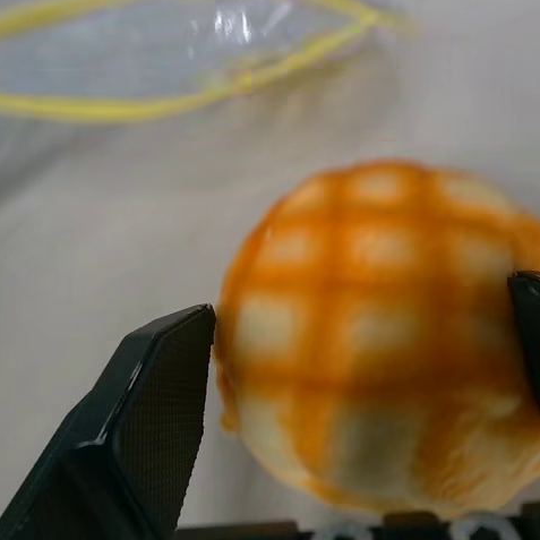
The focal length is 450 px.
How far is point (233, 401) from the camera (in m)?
0.092
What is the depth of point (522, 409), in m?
0.081
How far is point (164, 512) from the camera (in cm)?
7.0
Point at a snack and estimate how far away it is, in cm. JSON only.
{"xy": [379, 360], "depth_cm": 7.7}
